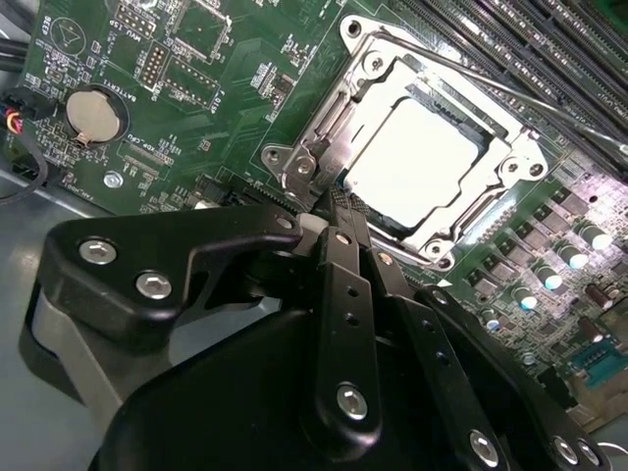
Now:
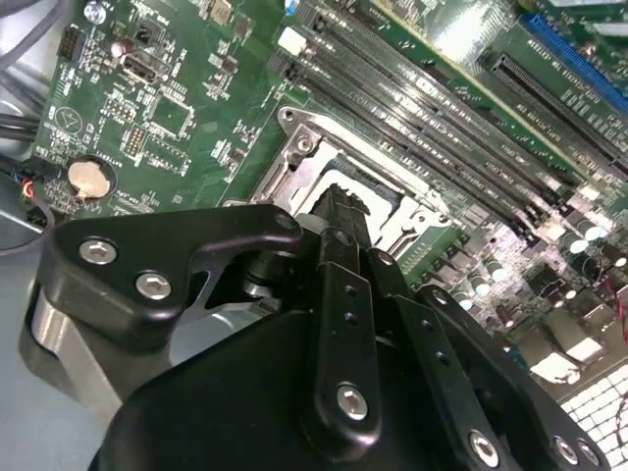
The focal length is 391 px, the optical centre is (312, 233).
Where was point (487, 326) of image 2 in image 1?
[571, 309]
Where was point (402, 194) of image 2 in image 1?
[491, 135]
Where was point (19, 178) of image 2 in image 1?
[2, 107]
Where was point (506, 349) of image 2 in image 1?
[597, 339]
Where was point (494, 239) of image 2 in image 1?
[594, 198]
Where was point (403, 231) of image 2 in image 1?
[487, 185]
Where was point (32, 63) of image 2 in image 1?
out of view
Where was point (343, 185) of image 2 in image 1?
[420, 121]
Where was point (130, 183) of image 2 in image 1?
[145, 123]
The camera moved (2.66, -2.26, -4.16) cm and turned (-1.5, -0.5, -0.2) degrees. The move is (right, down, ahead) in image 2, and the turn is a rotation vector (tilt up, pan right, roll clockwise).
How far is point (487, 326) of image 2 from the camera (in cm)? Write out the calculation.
Same point in image 1: (571, 309)
Lens distortion: small
Corrected for the turn = (571, 309) rotated by (1.5, 0.5, 0.2) degrees = (574, 300)
Shift in x = 574 - 487 = 87 px
Pixels from centre = 574 - 312 = 262 px
Depth = (focal length * move right - pixels from centre * move ahead) / shift = (391 * 2.66 - 262 * (-4.16)) / 87 = (1040.06 - (-1089.92)) / 87 = 2129.98 / 87 = 24.5 cm
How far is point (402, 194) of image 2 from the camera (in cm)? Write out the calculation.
Same point in image 1: (491, 135)
Lens distortion: small
Corrected for the turn = (491, 135) rotated by (1.5, 0.5, 0.2) degrees = (497, 124)
Shift in x = 497 - 402 = 95 px
Pixels from centre = 497 - 312 = 185 px
Depth = (focal length * move right - pixels from centre * move ahead) / shift = (391 * 2.66 - 185 * (-4.16)) / 95 = (1040.06 - (-769.6)) / 95 = 1809.66 / 95 = 19.0 cm
